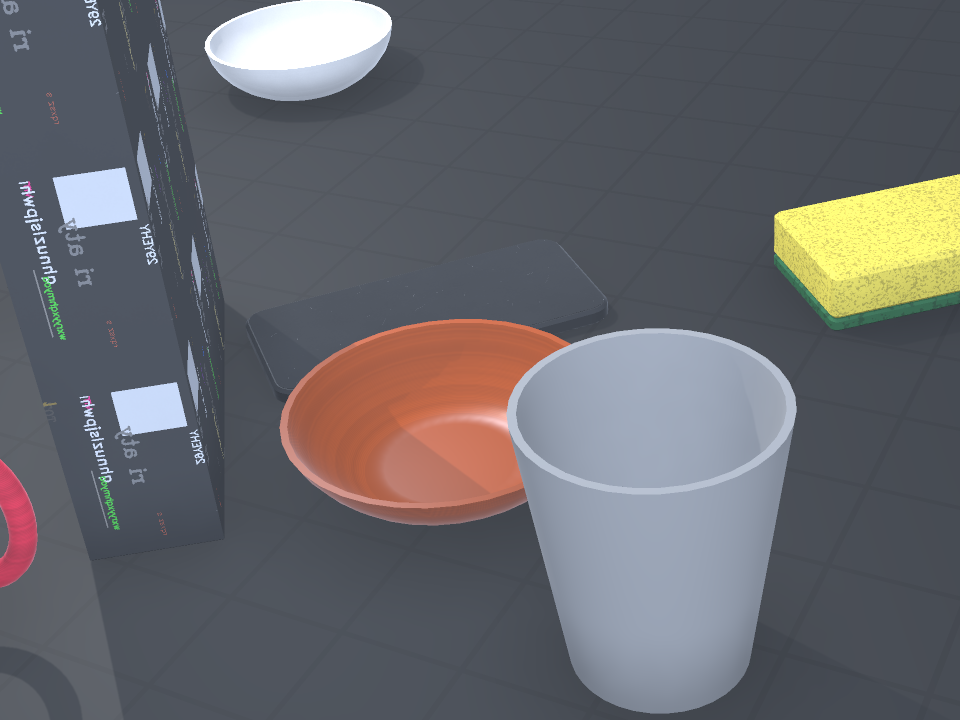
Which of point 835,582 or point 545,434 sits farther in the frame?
point 835,582

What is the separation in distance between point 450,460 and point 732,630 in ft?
0.56

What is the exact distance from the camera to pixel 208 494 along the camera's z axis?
0.59 metres

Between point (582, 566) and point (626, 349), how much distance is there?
0.08 metres

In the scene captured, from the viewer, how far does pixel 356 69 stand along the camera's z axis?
942 millimetres

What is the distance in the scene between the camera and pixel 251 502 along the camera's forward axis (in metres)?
0.63

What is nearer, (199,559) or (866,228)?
(199,559)

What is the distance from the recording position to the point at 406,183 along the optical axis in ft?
2.81

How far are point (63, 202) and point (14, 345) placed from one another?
247 mm

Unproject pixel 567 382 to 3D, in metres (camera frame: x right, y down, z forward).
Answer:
(0.029, 0.007, 0.514)

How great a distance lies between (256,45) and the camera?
1011 millimetres

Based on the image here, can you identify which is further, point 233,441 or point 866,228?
point 866,228

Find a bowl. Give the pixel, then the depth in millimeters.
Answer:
[300, 45], 1020 millimeters

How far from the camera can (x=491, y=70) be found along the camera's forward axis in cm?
98.1

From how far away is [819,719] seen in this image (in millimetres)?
501

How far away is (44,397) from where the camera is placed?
1.843 ft

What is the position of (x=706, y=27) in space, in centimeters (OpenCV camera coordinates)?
(14.8, -21.7, 100.8)

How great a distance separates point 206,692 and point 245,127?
0.48 metres
